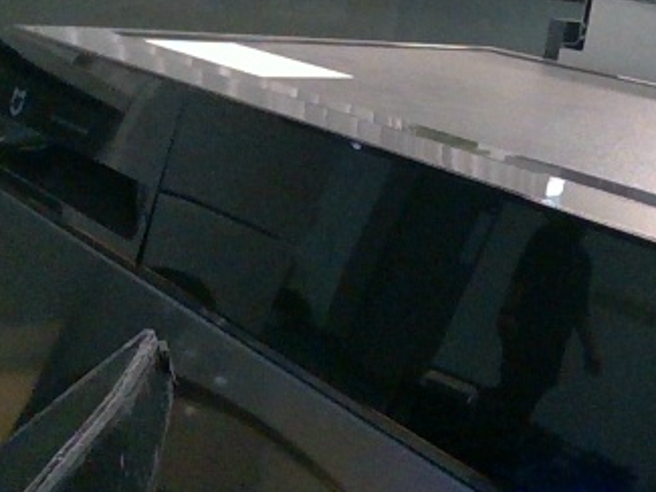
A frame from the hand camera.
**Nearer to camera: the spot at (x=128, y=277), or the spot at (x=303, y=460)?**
The spot at (x=303, y=460).

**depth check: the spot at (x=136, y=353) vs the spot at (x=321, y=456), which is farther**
The spot at (x=321, y=456).

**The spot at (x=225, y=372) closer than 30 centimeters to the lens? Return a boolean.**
False

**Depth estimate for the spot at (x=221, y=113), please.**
38.1 centimeters.

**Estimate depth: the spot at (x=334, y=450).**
33.9 centimeters.

